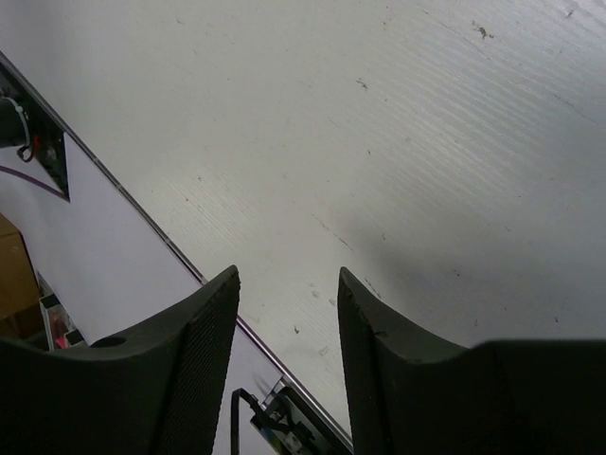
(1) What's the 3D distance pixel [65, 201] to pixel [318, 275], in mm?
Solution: 476 mm
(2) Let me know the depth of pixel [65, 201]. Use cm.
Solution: 55.8 cm
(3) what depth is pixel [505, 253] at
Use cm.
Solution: 18.4 cm
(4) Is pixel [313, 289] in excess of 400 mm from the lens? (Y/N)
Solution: N
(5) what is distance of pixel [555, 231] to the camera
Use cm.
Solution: 16.6 cm
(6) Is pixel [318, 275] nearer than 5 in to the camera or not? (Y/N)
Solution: N
